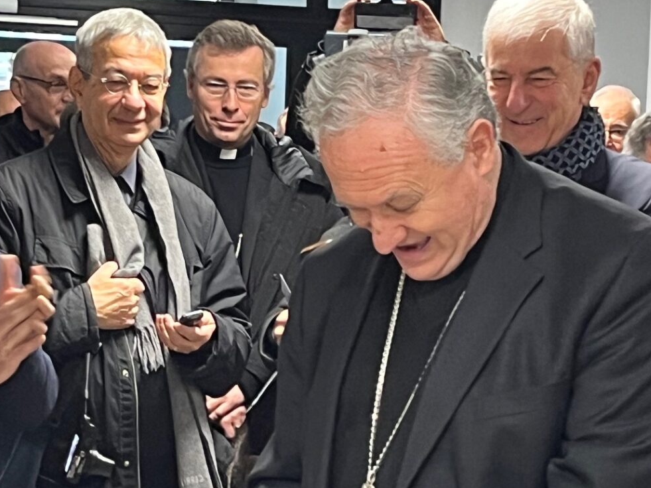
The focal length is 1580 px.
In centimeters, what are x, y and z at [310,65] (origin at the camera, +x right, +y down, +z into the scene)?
(-2, -23, 206)

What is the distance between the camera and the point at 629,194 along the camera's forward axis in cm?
217

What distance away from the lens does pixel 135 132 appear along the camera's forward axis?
2.38 meters

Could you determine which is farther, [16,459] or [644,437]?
[16,459]

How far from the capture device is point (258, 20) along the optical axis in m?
10.2

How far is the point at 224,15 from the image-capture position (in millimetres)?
9795

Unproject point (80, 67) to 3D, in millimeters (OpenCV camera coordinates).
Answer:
(-373, -269, 2400)

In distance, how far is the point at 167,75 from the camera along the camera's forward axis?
2426 millimetres

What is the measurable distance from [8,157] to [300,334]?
963 millimetres

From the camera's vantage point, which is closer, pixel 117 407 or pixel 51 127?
pixel 117 407

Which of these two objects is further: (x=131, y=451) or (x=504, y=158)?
(x=131, y=451)

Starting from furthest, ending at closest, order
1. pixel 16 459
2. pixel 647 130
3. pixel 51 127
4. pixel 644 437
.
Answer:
pixel 647 130
pixel 51 127
pixel 16 459
pixel 644 437

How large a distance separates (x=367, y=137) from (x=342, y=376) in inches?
10.4

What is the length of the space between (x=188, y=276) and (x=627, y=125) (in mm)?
1949

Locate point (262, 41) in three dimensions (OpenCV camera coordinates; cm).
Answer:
(-11, -36, 281)

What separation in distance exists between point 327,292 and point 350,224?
776mm

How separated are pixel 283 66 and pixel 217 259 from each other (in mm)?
8026

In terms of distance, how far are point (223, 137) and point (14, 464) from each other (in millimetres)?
775

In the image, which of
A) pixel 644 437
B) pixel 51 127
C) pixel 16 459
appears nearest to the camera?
pixel 644 437

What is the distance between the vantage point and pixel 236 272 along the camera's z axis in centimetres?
244

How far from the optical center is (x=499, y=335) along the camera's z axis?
5.01 ft

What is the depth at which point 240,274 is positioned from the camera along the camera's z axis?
2.47m

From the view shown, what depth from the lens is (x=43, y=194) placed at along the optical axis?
2.27 meters
